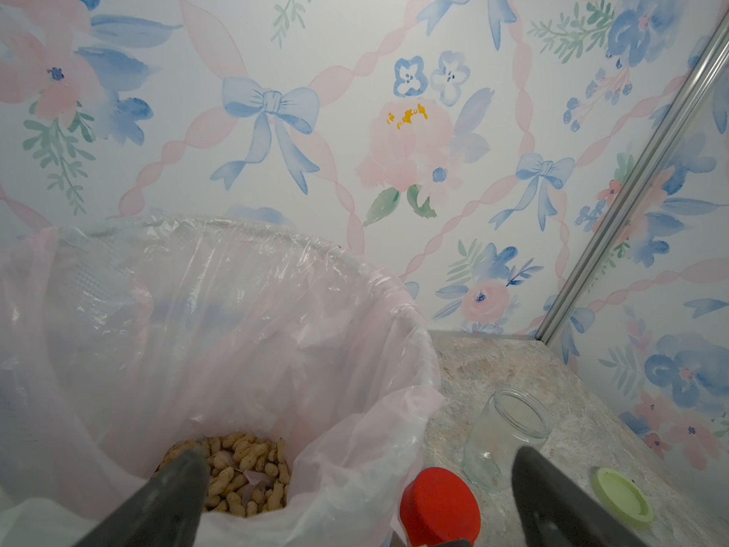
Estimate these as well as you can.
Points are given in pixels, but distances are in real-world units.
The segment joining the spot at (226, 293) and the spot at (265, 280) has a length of 3.8 cm.
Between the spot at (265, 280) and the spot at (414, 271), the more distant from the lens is the spot at (414, 271).
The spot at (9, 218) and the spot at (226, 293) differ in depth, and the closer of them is the spot at (226, 293).
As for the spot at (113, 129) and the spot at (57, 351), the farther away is the spot at (113, 129).
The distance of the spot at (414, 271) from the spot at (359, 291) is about 44.7 cm.
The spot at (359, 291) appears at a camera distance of 28.1 cm.
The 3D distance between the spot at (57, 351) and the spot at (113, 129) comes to 38.7 cm.
